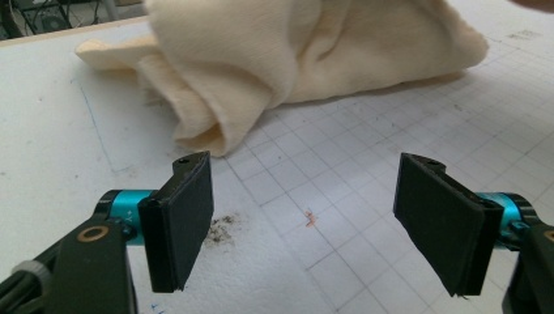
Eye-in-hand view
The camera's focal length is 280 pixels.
- What's the camera depth reading for point x=340, y=285 in cm?
- 14.6 cm
- Please compute the straight-line distance between point x=250, y=149 and point x=340, y=285. (in cm)
- 11.1 cm
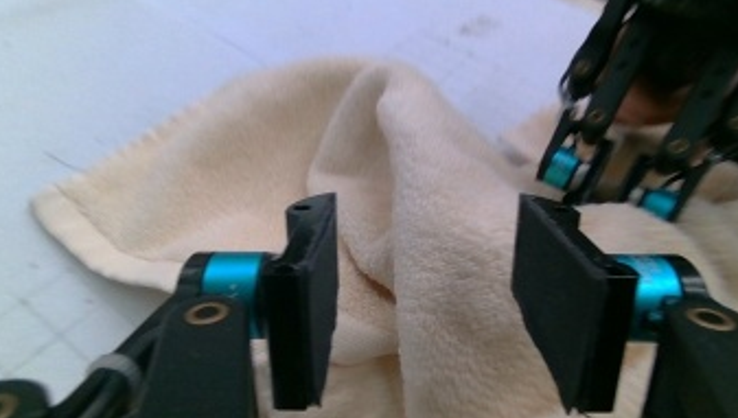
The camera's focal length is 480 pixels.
- What's the camera depth reading for point x=614, y=351 in cm?
- 6.8 cm
- Please compute the straight-line distance between point x=270, y=241 and point x=364, y=33. (in cm)
- 23.1 cm
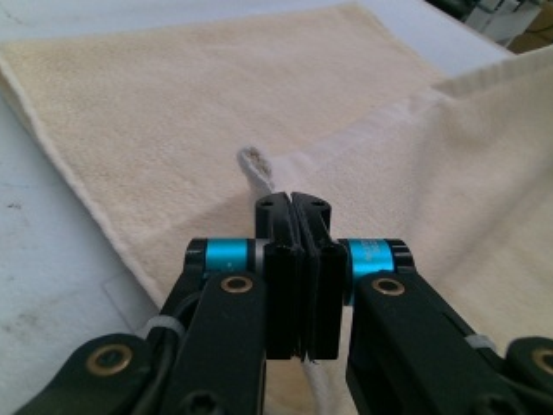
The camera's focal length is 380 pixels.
- What's the camera depth reading for point x=360, y=336 in cm?
- 7.4 cm
- Please compute the straight-line distance between point x=216, y=23 and point x=515, y=389. (in cm)
- 32.1 cm
